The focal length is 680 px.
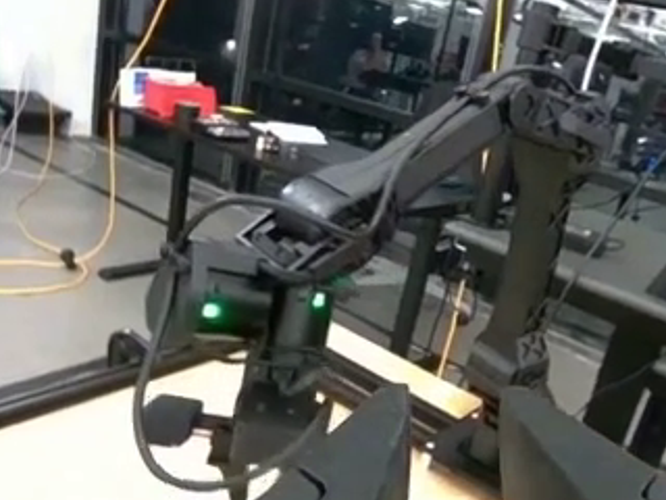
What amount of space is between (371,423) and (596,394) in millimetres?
1107

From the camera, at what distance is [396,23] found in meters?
3.901

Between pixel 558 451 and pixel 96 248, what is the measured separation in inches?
140.46

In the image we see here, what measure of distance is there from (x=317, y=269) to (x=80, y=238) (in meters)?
3.337

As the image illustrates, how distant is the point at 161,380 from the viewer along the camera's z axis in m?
0.827

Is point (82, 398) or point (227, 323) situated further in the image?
point (82, 398)

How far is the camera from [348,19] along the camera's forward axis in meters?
4.033

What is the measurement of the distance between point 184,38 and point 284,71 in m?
0.843

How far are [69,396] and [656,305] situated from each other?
833mm

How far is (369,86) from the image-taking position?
13.166 ft

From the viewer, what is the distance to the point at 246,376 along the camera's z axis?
0.486 metres

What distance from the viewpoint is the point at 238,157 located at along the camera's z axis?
2.657 meters

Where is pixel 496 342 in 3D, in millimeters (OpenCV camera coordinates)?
(169, 96, 681)

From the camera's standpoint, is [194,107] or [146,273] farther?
[146,273]

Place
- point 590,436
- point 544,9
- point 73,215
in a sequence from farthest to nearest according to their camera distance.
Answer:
1. point 73,215
2. point 544,9
3. point 590,436

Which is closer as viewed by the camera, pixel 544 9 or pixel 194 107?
pixel 544 9

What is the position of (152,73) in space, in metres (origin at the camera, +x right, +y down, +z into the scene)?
(-0.732, -0.718, 2.892)

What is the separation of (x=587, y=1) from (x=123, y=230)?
2690 mm

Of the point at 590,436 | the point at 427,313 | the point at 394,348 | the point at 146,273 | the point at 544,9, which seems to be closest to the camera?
the point at 590,436

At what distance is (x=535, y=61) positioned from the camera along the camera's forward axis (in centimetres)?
116.9

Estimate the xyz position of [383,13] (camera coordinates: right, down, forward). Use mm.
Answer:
(300, -1343, 3929)

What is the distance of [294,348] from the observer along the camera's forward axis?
478 mm

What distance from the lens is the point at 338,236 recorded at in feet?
1.536
